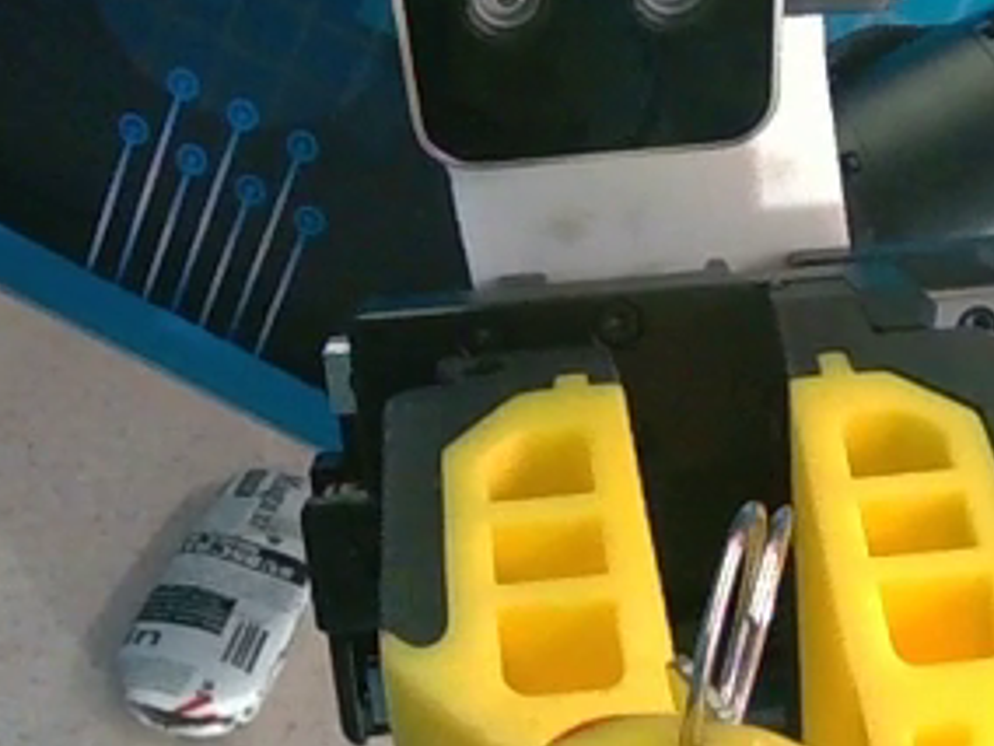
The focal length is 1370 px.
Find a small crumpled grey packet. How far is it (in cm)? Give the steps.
Location: (215, 604)
Edge pixels: (163, 572), (294, 630)
Apparent size = √((294 - 163)² + (630 - 572)²) = 143 px
Real size ≈ 6.1 cm
Distance from the camera = focal length · real size / apparent size = 1370 · 6.1 / 143 = 58.4 cm
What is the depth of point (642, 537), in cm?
13.0
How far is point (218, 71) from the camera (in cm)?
73.3
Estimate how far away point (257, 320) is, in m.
0.79
